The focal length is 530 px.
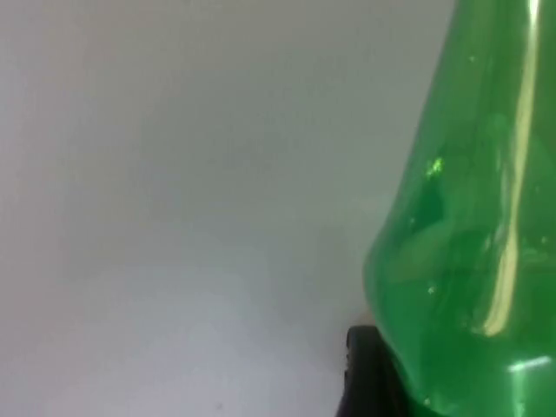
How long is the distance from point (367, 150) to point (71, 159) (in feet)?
0.207

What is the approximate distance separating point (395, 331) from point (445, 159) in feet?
0.140

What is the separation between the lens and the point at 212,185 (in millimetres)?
116

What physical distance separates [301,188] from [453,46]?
1.75 inches

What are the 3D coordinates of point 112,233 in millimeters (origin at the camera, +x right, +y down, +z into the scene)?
(-37, 3, 117)

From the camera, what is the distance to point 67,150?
0.369 feet

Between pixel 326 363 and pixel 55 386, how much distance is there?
0.064m

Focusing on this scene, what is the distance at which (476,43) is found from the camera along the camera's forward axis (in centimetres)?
11.6

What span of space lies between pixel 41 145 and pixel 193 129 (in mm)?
32

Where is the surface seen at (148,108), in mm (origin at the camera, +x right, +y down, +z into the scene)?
(-28, -23, 111)

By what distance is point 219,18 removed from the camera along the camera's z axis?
0.353 feet

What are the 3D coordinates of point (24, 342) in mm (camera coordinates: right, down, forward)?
(-59, 28, 123)

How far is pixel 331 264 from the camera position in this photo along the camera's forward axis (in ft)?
0.399

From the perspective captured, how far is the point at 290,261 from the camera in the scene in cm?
12.1

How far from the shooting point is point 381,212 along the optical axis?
11.9cm

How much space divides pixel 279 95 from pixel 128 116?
0.032m

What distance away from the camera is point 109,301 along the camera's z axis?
121 mm

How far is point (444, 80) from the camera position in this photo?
0.384 ft
